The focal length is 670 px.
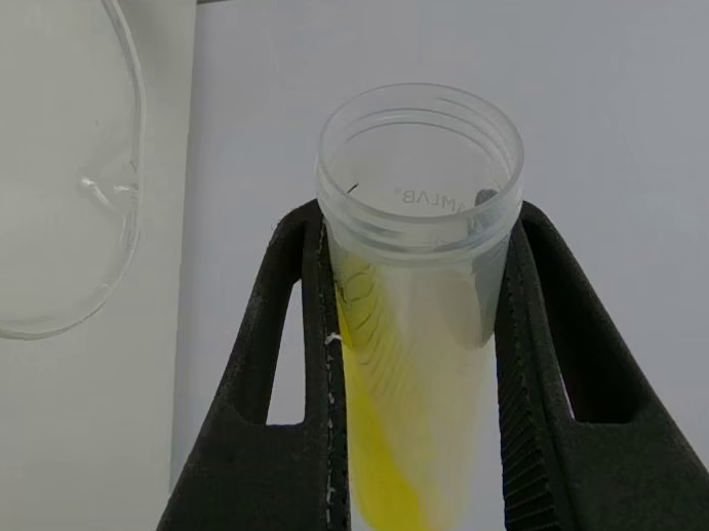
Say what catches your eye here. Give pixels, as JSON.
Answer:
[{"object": "clear test tube", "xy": [412, 353]}]

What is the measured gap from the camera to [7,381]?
254 mm

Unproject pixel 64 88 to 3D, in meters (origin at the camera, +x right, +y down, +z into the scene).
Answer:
(-0.130, -0.079, 0.296)

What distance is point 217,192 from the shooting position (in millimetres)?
415

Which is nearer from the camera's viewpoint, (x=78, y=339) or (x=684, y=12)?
(x=78, y=339)

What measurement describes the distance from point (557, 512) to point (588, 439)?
0.010 meters

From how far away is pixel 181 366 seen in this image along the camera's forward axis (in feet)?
1.307

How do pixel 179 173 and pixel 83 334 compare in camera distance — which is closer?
pixel 83 334

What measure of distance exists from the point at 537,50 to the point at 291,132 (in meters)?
0.154

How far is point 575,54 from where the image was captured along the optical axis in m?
0.382

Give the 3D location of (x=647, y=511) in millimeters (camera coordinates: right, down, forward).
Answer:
(31, 26, 71)

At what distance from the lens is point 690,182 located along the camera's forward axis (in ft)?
1.167

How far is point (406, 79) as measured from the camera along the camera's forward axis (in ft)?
1.320

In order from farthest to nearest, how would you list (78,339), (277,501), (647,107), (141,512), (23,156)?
(647,107), (141,512), (78,339), (23,156), (277,501)

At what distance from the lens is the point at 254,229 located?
15.94 inches

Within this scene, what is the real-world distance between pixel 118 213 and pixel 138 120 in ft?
0.184

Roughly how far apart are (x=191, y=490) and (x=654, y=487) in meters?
0.051

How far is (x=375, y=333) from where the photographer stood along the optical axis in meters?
0.117
